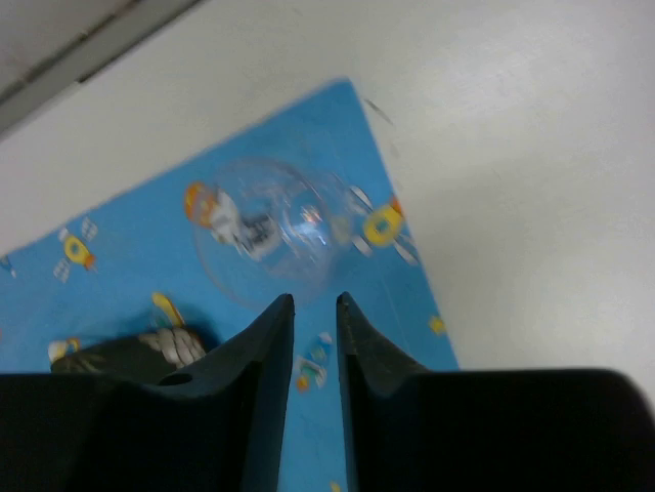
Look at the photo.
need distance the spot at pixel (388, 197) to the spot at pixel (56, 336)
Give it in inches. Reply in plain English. That's roughly 14.1 inches.
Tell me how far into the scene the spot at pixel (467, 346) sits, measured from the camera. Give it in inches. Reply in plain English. It's 11.3 inches away.
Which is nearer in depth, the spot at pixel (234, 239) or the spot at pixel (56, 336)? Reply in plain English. Going with the spot at pixel (234, 239).
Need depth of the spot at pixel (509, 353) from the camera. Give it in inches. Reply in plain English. The spot at pixel (509, 353) sits about 11.0 inches away.
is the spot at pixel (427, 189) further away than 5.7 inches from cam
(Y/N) Y
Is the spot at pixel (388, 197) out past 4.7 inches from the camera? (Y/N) Y
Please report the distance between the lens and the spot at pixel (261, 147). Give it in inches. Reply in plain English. It's about 11.7 inches away.
